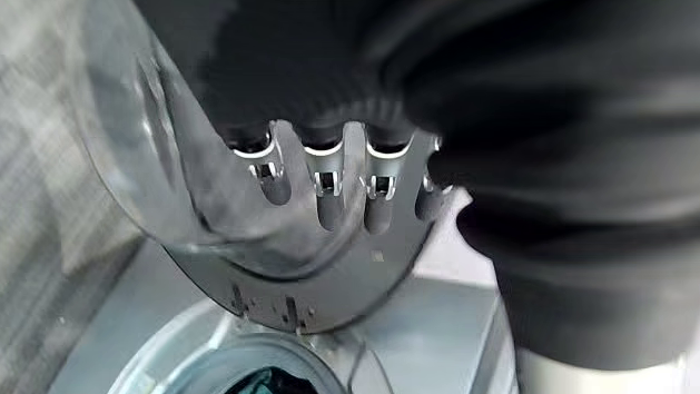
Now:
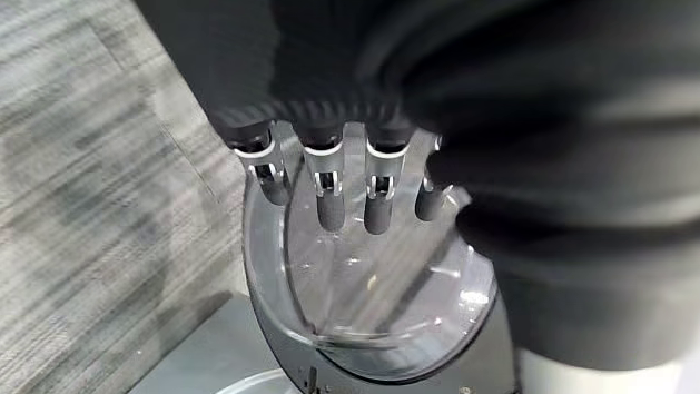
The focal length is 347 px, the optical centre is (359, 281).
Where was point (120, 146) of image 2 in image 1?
out of view
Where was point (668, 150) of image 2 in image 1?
on the gripper
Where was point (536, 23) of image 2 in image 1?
on the gripper
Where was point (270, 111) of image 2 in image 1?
on the gripper
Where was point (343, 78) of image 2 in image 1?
on the gripper
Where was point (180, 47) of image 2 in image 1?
on the gripper
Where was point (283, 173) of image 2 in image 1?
on the gripper
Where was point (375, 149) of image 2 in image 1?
on the gripper
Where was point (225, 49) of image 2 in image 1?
on the gripper
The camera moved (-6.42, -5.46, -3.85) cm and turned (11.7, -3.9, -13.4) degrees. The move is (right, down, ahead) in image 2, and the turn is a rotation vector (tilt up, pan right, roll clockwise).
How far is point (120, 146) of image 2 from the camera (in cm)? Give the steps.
Match in image 1: out of view, so can't triangulate
Depth ~ 51.5 cm
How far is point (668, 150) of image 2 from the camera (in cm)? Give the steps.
Match in image 1: it moves with the camera, so can't triangulate
Depth ~ 4.3 cm
